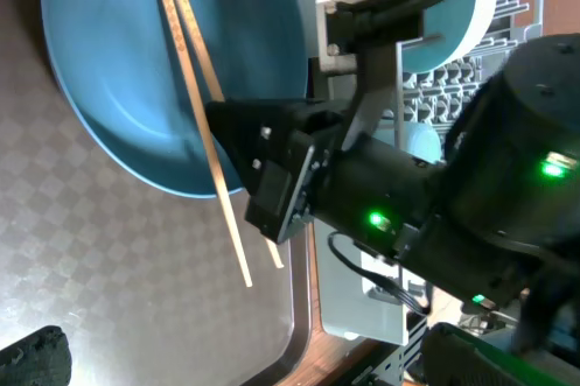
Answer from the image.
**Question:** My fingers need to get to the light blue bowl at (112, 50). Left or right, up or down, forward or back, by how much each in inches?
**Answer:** Shift 3.4 inches left, 2.3 inches up and 8.0 inches forward.

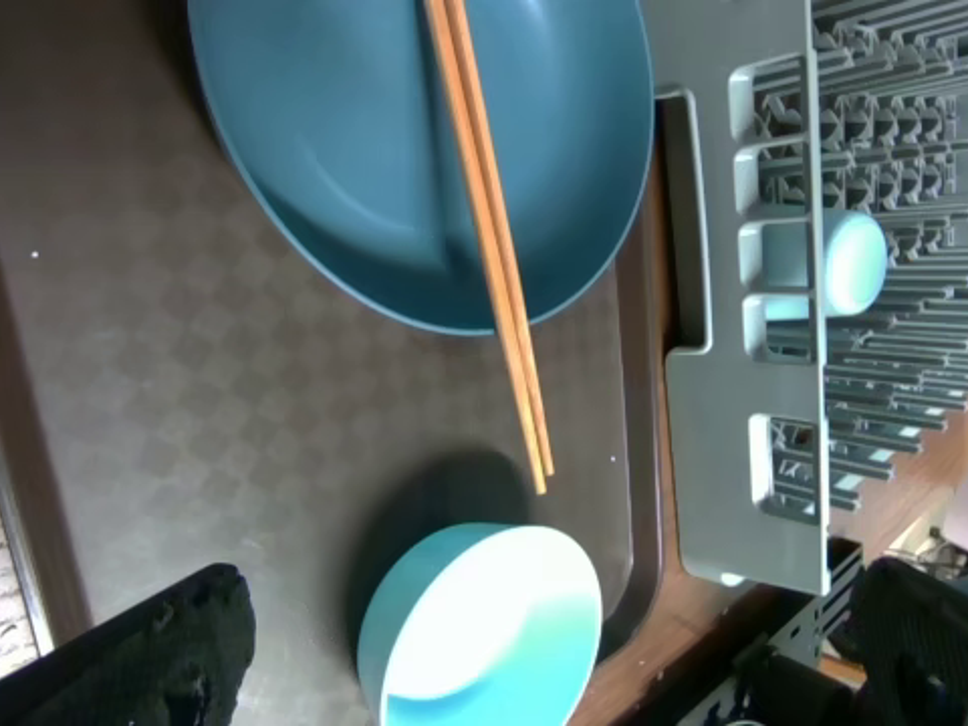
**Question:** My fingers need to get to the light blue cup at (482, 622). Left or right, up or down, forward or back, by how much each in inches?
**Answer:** Shift 1.3 inches left, 7.6 inches down and 6.7 inches forward.

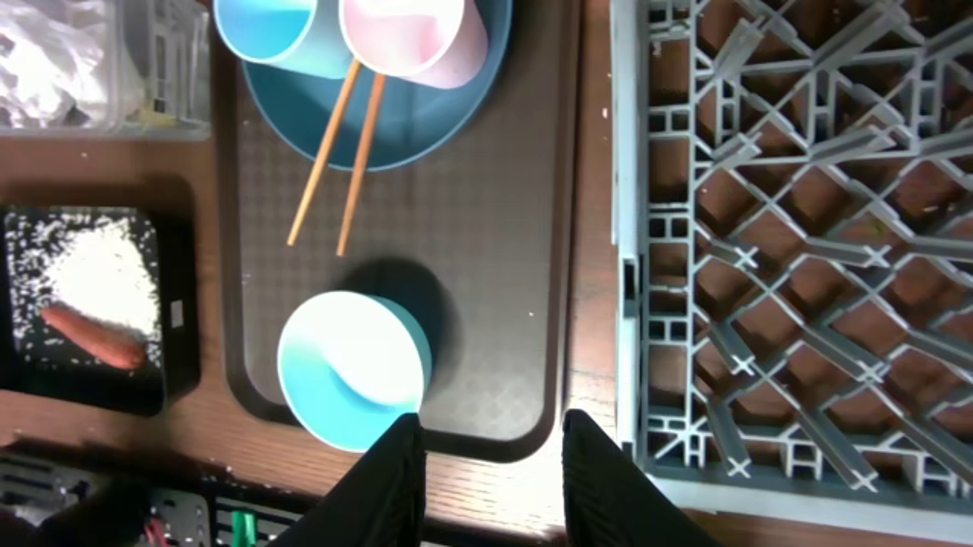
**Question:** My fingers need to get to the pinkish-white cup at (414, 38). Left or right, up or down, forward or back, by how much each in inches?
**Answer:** Shift 1.9 inches left, 3.0 inches up and 11.6 inches forward.

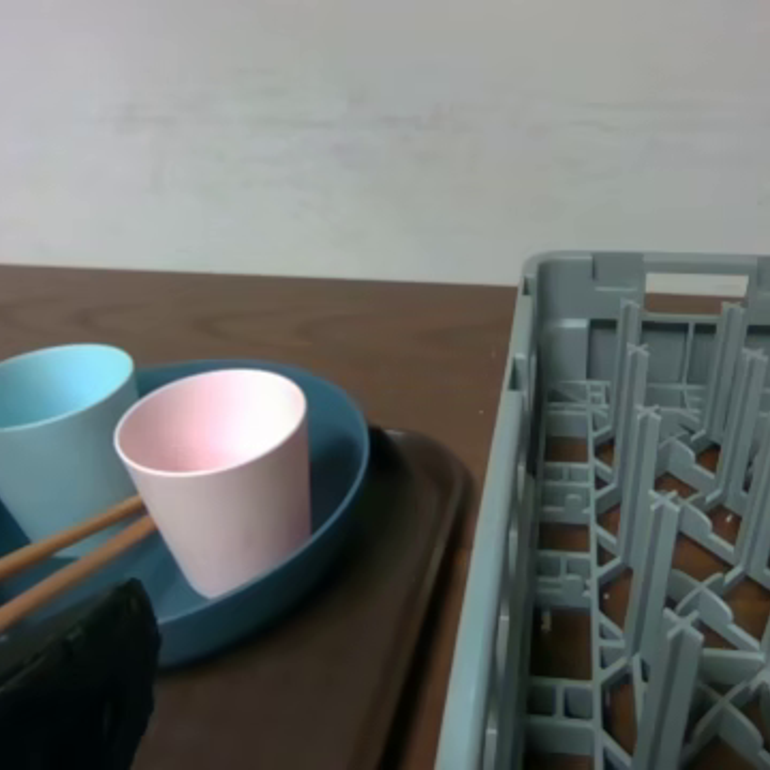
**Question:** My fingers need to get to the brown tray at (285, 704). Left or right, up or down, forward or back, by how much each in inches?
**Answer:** Shift 3.0 inches left, 6.1 inches down and 4.7 inches forward.

